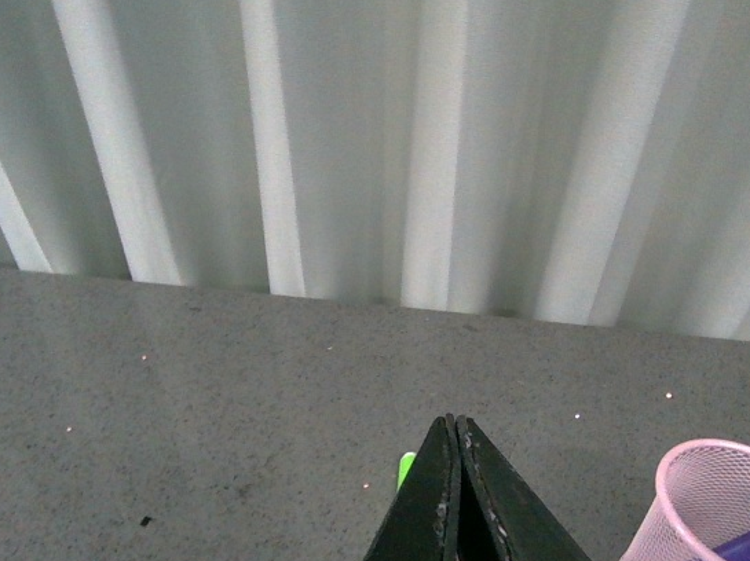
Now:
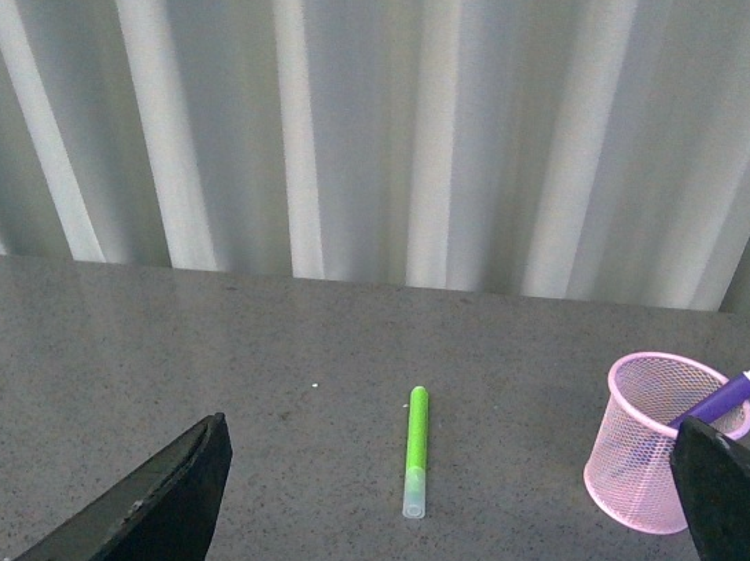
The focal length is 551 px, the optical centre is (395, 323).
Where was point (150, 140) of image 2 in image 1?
[94, 134]
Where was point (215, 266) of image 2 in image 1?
[178, 279]
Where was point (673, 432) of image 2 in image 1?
out of view
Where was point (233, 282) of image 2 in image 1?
[198, 300]
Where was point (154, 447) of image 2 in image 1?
[76, 538]
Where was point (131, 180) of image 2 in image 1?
[79, 179]
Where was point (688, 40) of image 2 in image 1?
out of view
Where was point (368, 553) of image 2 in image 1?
out of view
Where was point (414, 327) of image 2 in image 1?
[408, 363]
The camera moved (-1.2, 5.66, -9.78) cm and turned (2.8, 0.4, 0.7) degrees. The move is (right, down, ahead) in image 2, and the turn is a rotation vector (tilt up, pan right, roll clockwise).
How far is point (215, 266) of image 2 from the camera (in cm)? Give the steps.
Same point in image 1: (178, 279)
Lens distortion: small
Corrected for the turn = (178, 279) rotated by (-2.8, -0.4, -0.7) degrees = (174, 309)
Shift in y = 309 - 266 = 43 px
Pixels from centre = 309 - 323 = -14 px
Depth = (focal length · move down - pixels from centre · move ahead) / shift = (551 · 5.66 - (-14) · (-9.78)) / 43 = (3118.66 - 136.92) / 43 = 2981.74 / 43 = 69.3 cm
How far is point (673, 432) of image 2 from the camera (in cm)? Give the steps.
Same point in image 1: out of view, so can't triangulate
Depth by eye ≈ 32.8 cm
